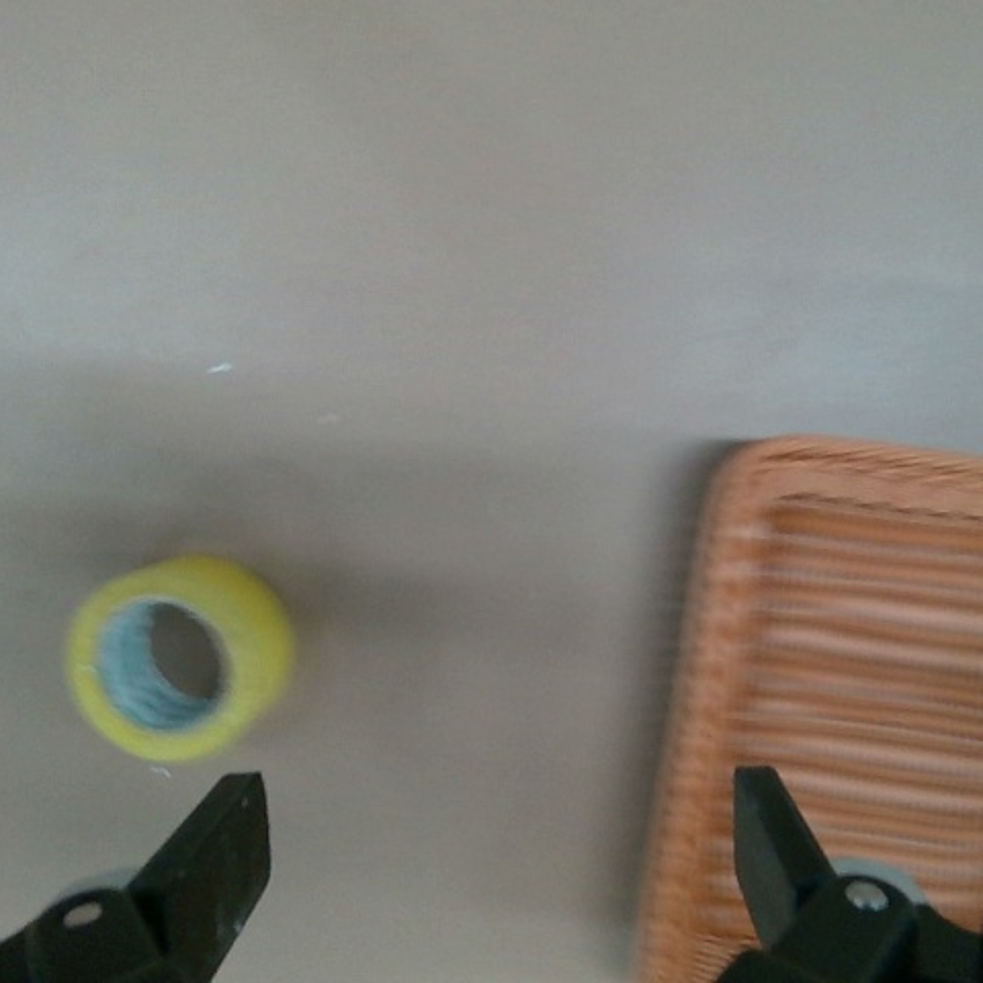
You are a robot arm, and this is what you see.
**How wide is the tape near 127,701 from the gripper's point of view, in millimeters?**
124

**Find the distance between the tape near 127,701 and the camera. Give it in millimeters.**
451

